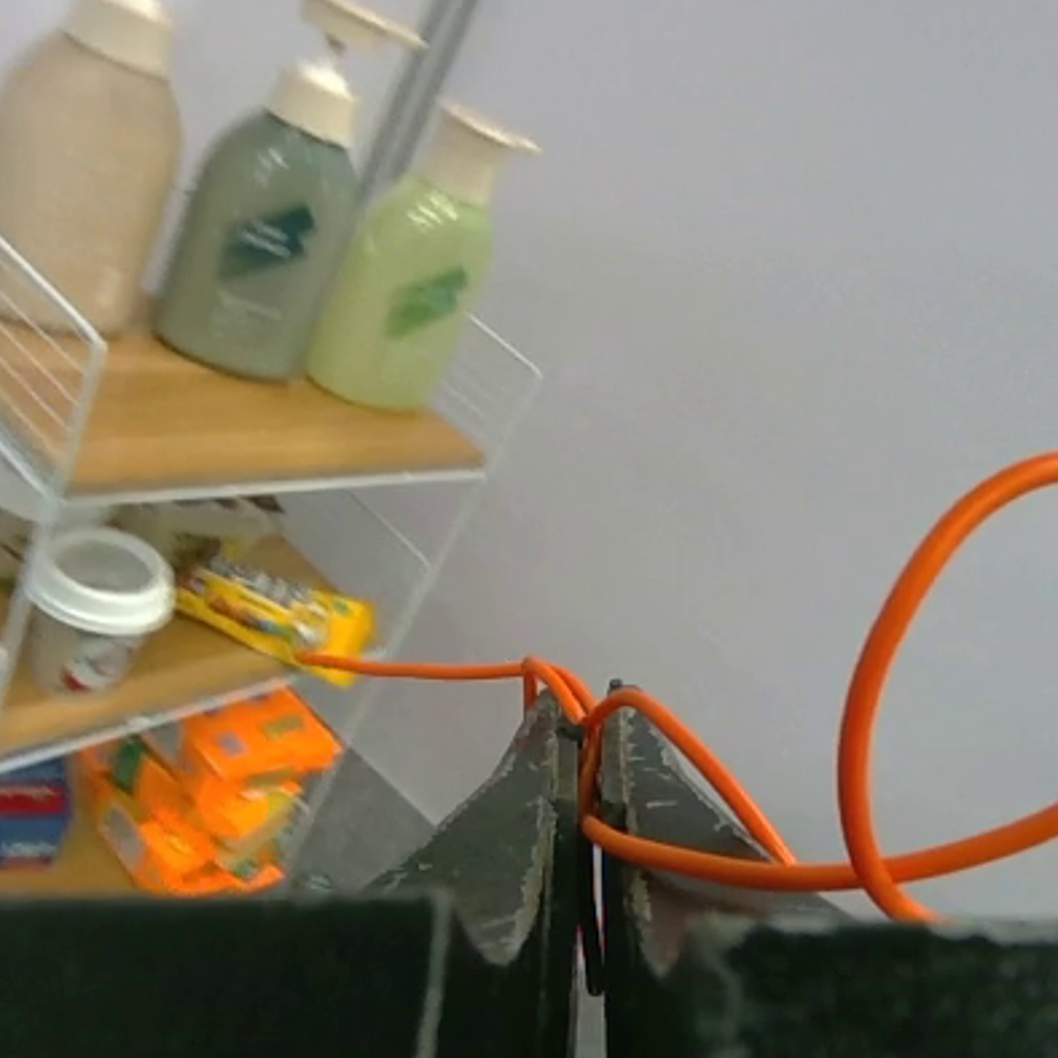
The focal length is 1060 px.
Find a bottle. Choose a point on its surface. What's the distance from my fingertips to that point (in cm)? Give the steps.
Where the fingertips would meet: pixel (590, 717), depth ≈ 14.9 cm
Bottle: pixel (272, 213), depth ≈ 55.4 cm
Ahead = object depth - fingertip depth = 55.4 - 14.9 = 40.5 cm
Right of the fingertips ≈ -17.5 cm
Down from the fingertips ≈ -21.3 cm
Total distance = √(ahead² + right² + down²) = √(40.5² + (-17.5)² + (-21.3)²) = 49.0 cm
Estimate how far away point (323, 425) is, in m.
0.60
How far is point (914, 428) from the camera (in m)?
0.77
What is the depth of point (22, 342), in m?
0.52
